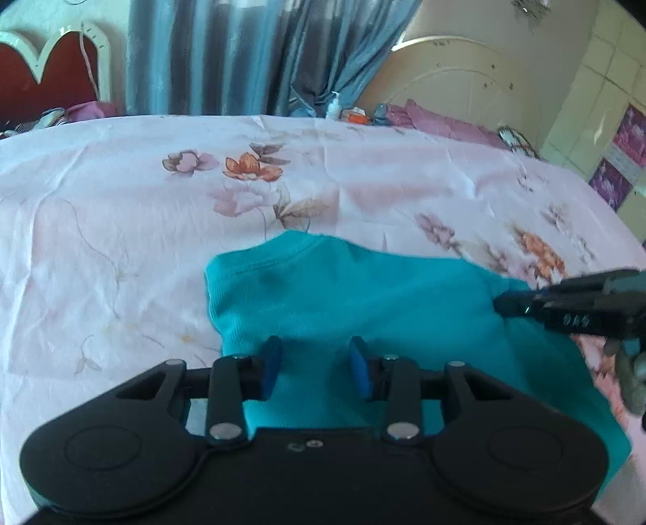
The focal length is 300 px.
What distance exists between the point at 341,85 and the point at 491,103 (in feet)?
3.882

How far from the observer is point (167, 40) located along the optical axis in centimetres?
86.9

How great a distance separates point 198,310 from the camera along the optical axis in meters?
0.174

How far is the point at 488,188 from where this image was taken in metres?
0.408

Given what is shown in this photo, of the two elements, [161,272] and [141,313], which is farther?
[161,272]

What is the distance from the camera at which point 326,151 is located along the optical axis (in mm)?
332

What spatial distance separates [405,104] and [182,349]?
5.983ft

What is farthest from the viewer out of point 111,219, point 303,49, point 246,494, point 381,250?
point 303,49

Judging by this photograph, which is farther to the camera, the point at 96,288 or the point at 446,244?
the point at 446,244

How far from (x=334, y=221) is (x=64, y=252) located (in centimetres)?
22.5

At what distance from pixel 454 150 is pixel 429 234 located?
294mm

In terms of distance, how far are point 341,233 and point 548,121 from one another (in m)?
2.956

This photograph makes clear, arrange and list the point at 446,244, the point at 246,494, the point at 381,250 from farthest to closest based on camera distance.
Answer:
the point at 446,244, the point at 381,250, the point at 246,494

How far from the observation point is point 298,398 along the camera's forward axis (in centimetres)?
13.9

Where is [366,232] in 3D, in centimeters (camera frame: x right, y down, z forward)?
(4.5, -3.7, 25.8)

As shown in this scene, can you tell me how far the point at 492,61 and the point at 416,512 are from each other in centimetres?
228.8

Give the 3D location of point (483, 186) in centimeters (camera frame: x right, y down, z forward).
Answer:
(26.5, -13.8, 40.5)

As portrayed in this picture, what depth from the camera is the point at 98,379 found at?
0.417ft

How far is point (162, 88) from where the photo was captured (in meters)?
1.030

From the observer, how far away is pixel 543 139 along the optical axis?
6.530ft

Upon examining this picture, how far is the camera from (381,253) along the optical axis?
22.3 cm

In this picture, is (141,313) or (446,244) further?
(446,244)

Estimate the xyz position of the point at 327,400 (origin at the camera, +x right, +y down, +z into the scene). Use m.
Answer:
(0.006, 0.063, 0.140)
